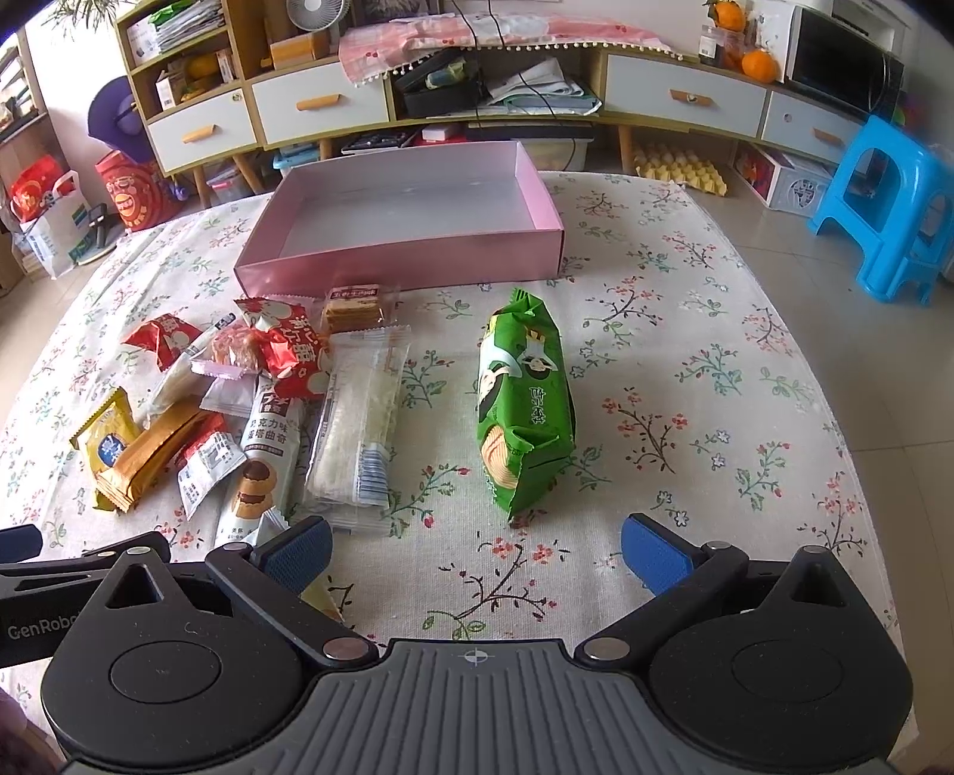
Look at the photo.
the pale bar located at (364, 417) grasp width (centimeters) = 4
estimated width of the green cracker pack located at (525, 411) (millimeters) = 46
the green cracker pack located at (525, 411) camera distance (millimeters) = 201
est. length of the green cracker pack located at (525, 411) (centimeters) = 12
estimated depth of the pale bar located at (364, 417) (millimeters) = 237
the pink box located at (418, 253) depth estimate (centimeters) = 30
